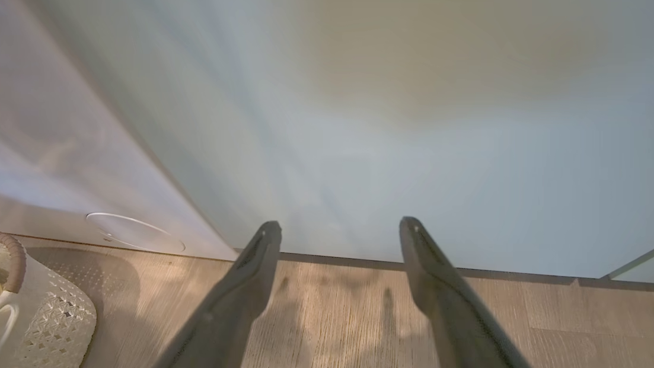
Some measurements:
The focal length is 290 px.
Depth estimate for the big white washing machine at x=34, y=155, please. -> The big white washing machine at x=34, y=155 sits about 23.7cm away.
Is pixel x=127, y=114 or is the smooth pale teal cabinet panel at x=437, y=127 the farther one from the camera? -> Pixel x=127, y=114 is further away.
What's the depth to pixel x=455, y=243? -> 27.1cm from the camera.
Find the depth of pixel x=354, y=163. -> The depth is 19.1cm.
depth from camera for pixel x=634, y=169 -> It's 16.1cm away.
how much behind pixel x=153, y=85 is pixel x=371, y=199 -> Something like 6.6cm.
